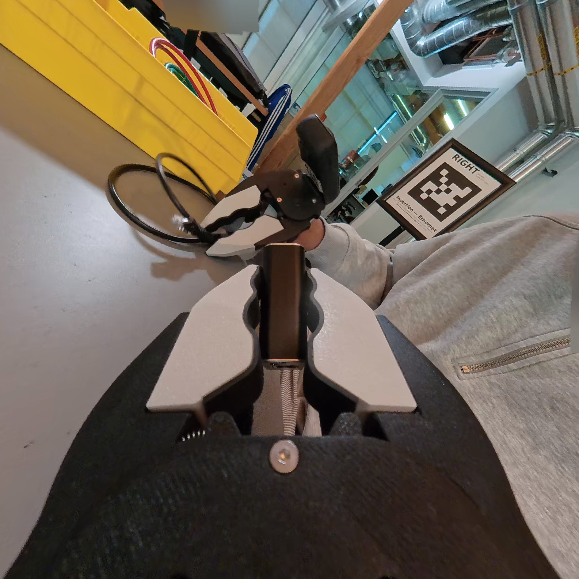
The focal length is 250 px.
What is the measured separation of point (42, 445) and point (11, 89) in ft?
1.076

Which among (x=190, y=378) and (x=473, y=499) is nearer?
(x=473, y=499)

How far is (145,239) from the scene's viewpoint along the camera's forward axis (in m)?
0.233

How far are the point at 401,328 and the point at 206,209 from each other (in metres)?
0.324

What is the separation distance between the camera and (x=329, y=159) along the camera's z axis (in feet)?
0.777

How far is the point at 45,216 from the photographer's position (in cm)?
17.8

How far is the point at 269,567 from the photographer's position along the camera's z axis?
0.124 feet

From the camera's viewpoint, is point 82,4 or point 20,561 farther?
point 82,4

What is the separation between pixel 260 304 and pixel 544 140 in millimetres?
3633

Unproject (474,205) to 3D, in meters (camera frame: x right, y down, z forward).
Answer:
(0.569, -0.260, 0.762)

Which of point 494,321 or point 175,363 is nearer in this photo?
point 175,363

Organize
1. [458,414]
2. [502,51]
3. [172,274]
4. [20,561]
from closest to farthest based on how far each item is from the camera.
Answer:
[20,561]
[458,414]
[172,274]
[502,51]

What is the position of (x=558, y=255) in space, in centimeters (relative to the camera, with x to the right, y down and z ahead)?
(30.5, -3.9, 28.2)

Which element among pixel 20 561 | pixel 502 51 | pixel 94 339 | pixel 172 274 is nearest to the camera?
pixel 20 561

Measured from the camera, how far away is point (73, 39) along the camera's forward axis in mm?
259

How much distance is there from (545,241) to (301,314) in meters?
0.368

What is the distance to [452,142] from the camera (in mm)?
818

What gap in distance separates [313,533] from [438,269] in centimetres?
40.5

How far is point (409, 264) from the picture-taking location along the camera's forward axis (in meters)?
0.438

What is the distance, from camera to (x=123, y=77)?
10.97 inches

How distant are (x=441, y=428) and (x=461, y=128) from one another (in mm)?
3489

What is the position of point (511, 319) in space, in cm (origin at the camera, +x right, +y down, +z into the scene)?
(24.3, 3.2, 27.3)

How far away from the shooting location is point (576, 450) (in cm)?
19.3
